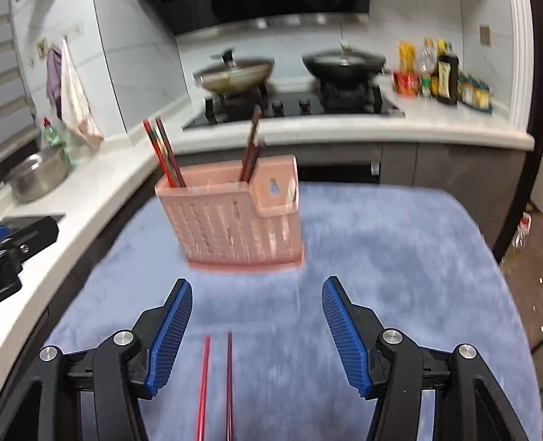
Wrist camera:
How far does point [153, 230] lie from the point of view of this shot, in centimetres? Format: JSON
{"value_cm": 51.7}
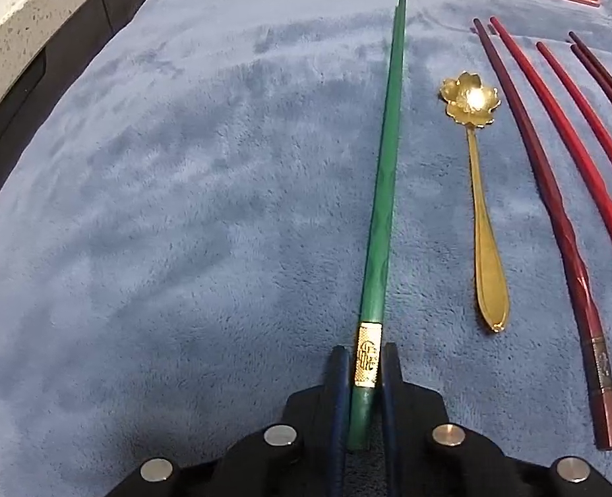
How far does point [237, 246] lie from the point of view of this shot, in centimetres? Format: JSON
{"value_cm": 13.5}
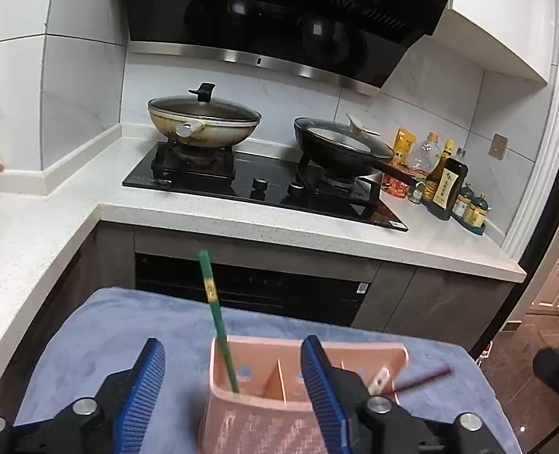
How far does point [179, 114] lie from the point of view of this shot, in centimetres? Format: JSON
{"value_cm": 74.9}
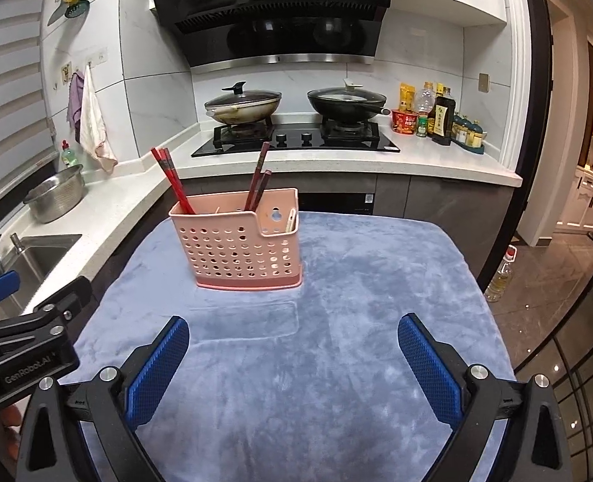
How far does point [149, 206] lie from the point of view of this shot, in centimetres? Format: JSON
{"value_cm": 65.3}
